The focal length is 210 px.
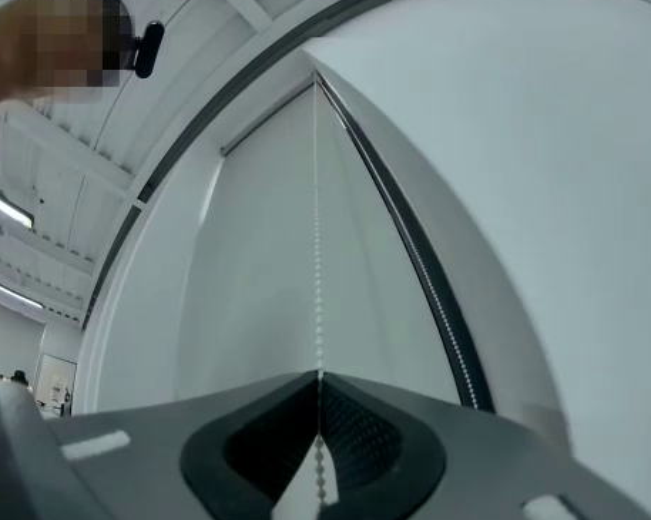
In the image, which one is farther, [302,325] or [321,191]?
[321,191]

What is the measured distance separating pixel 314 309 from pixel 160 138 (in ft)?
5.162

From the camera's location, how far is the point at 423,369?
23.2cm

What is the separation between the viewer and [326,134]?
2.014 ft

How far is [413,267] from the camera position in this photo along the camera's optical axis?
29.8 centimetres

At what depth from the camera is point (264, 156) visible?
31.75 inches

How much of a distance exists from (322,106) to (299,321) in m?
0.804

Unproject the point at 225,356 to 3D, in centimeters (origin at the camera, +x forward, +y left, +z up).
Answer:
(42.4, 22.2, -21.3)

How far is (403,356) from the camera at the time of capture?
253 millimetres

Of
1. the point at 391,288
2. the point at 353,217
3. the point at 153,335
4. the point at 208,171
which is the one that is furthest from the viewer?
the point at 208,171

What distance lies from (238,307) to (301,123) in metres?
0.718

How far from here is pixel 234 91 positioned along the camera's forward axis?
1.077m

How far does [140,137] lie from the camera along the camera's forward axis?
120.0 cm

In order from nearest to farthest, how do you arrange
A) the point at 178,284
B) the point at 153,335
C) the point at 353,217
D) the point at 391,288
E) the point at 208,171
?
the point at 391,288 → the point at 353,217 → the point at 153,335 → the point at 178,284 → the point at 208,171

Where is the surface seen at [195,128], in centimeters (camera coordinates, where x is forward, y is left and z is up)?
(120.8, 86.3, 89.3)

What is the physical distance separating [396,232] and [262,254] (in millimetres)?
316

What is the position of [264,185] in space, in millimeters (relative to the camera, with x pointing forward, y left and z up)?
(674, 199, 243)

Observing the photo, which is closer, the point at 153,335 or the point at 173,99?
the point at 153,335

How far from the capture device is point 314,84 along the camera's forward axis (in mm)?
940

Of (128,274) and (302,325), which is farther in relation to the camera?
(128,274)

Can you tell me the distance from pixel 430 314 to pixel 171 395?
2.241ft

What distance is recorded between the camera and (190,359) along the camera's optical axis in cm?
49.1

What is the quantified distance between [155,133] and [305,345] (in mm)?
1828
